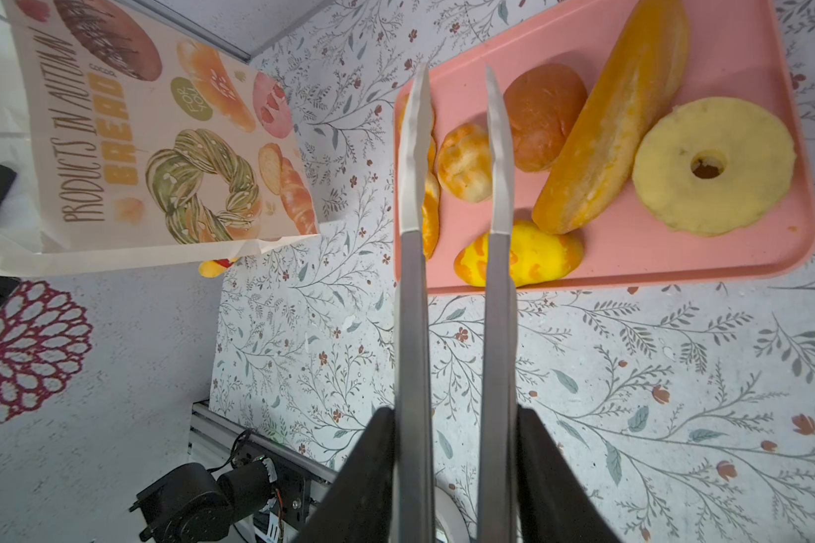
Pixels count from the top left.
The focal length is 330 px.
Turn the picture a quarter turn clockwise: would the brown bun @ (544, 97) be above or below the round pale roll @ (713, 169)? above
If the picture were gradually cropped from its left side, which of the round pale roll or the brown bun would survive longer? the round pale roll
